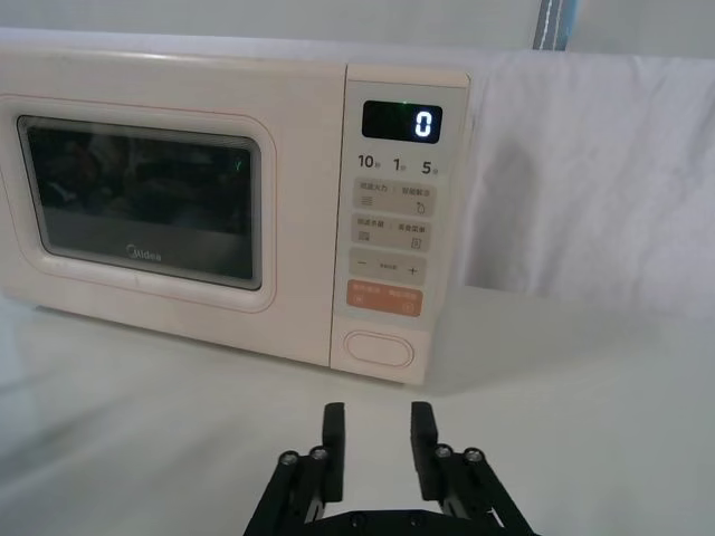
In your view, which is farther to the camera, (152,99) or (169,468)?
(152,99)

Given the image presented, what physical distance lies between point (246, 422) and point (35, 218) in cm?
27.5

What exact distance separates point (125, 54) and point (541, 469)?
42.4 centimetres

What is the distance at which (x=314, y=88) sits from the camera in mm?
298

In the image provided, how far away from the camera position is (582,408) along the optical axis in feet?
1.230

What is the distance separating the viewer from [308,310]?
14.32 inches

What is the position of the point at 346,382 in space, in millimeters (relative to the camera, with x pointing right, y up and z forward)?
(-8, -97, 384)

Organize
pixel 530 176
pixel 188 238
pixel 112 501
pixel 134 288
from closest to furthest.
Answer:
pixel 112 501 → pixel 188 238 → pixel 134 288 → pixel 530 176

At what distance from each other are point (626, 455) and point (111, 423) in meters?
0.383

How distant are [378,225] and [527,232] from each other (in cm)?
38.7

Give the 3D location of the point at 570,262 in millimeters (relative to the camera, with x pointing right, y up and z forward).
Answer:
(308, 11, 631)

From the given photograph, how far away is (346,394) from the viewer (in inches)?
14.51

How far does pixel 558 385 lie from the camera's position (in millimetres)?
403

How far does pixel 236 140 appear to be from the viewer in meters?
0.328

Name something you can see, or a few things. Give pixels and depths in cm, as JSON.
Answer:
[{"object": "button", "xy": [380, 347], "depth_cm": 35.9}]

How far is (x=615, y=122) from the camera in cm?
56.2

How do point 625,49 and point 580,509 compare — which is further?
point 625,49

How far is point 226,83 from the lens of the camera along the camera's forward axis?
1.018ft
